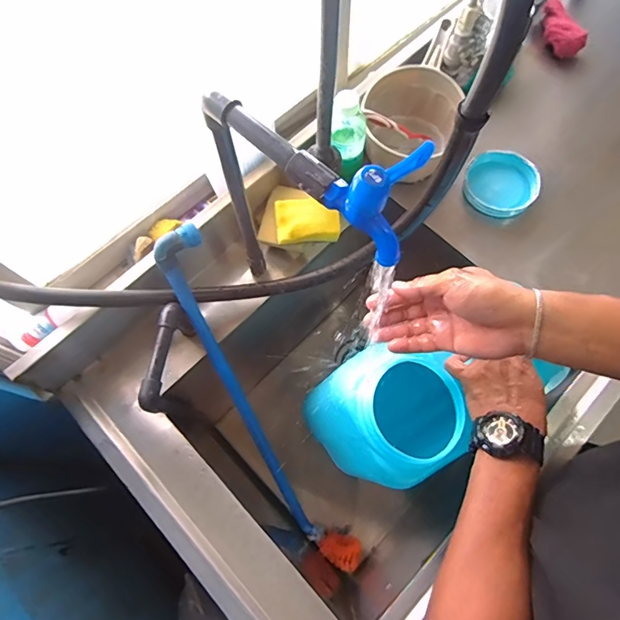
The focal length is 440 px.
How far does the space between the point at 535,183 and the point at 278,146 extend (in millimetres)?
577

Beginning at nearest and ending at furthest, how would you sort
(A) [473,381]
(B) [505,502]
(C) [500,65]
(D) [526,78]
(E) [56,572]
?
1. (C) [500,65]
2. (B) [505,502]
3. (A) [473,381]
4. (E) [56,572]
5. (D) [526,78]

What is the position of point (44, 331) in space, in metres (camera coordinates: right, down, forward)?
(-0.416, 0.034, 0.688)

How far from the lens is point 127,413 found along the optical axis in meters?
0.664

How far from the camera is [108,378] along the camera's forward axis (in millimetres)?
679

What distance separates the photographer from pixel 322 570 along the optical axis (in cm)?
80.9

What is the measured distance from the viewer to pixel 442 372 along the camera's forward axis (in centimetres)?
52.3

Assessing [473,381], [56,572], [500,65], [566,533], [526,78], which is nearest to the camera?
[500,65]

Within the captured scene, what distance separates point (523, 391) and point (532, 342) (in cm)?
10.5

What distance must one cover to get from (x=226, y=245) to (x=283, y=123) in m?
0.280

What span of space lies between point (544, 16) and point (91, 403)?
1.097 meters

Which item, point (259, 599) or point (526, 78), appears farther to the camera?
point (526, 78)

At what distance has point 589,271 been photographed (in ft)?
2.346

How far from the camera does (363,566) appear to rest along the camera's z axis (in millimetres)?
859

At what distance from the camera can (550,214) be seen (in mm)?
750

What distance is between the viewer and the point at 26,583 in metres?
0.566

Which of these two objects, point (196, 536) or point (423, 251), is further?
point (423, 251)

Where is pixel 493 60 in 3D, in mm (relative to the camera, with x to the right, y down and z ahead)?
(128, -174, 305)

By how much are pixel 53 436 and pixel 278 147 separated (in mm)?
676

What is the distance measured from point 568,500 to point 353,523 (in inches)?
23.25

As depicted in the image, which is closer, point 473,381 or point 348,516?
point 473,381

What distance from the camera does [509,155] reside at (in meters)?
0.767

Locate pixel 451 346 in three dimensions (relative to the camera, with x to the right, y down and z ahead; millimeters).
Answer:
(144, 37, 447)
